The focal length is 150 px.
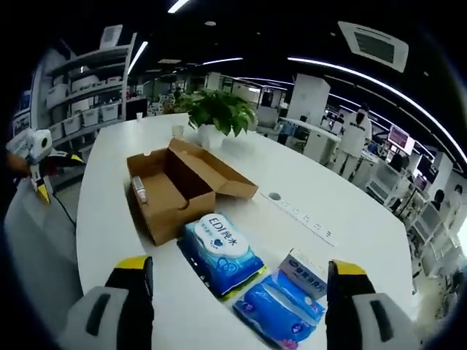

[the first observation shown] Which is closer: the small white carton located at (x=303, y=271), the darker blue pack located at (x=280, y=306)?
the darker blue pack
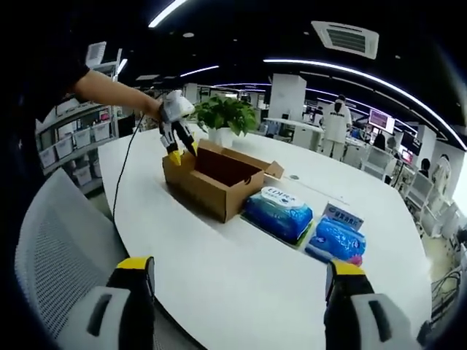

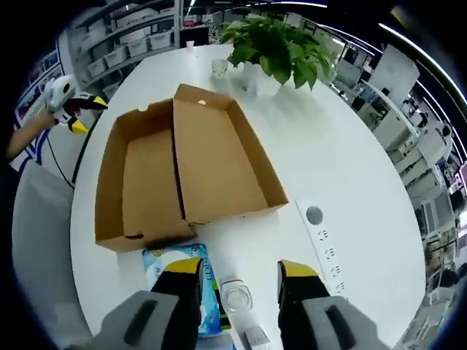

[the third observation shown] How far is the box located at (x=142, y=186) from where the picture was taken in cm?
27 cm
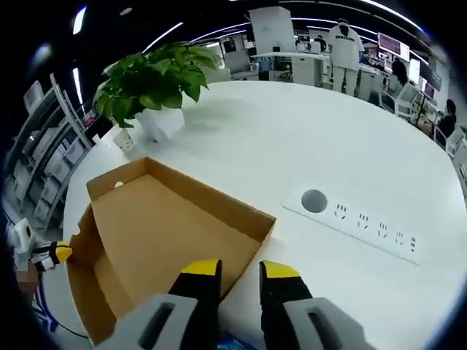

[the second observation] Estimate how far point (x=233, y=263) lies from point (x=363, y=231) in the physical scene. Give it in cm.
39 cm
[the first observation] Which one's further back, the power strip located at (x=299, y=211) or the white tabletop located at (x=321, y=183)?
the white tabletop
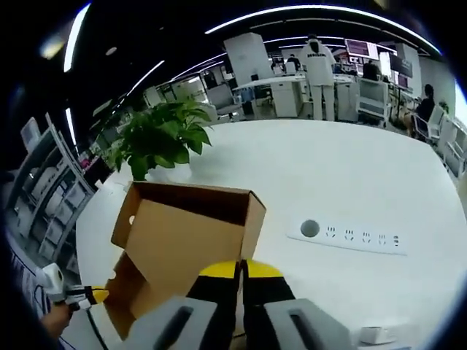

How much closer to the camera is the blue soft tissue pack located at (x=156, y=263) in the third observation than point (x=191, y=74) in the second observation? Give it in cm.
454 cm
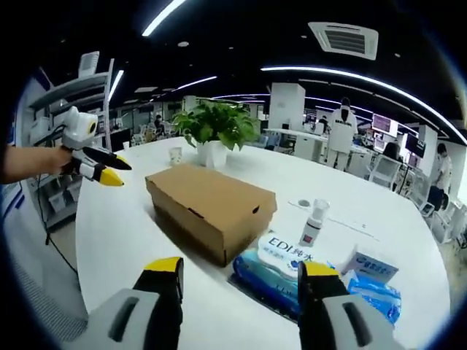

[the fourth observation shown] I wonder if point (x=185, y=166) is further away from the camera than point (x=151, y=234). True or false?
true
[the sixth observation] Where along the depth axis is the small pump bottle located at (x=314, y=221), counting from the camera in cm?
23 cm
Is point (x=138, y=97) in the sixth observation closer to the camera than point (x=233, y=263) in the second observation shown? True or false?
false
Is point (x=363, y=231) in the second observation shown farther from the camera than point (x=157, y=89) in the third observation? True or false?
false
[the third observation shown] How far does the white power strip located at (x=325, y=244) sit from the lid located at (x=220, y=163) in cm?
26 cm
